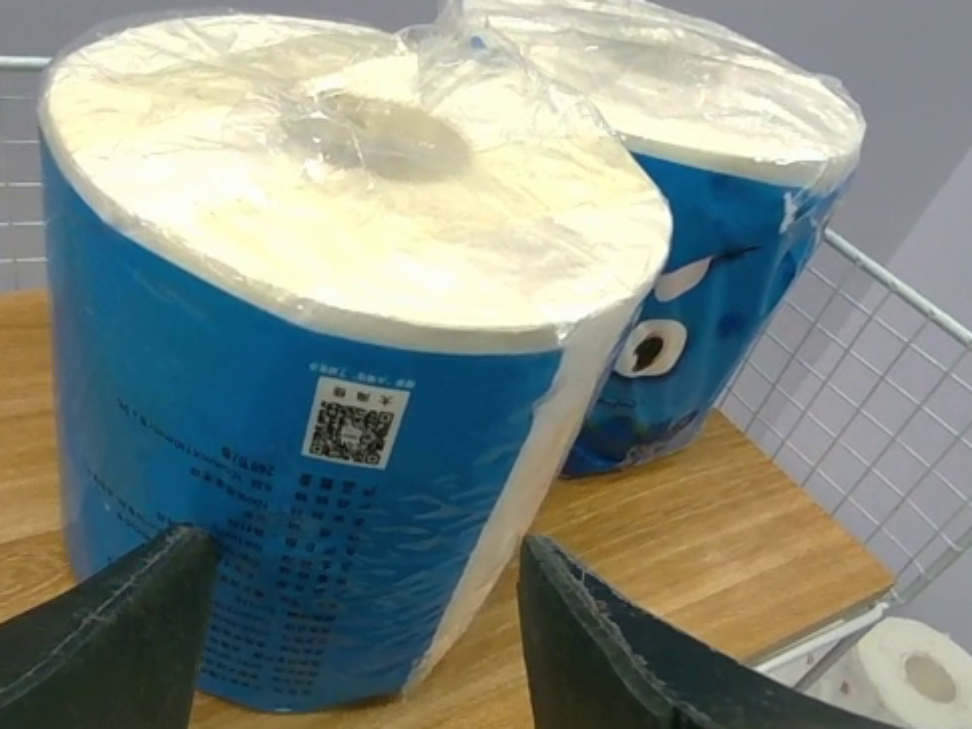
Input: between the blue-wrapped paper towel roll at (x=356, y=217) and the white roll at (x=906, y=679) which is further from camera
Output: white roll
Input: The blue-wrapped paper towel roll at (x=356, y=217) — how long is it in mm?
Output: 135
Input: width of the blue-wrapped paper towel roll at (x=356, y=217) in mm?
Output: 91
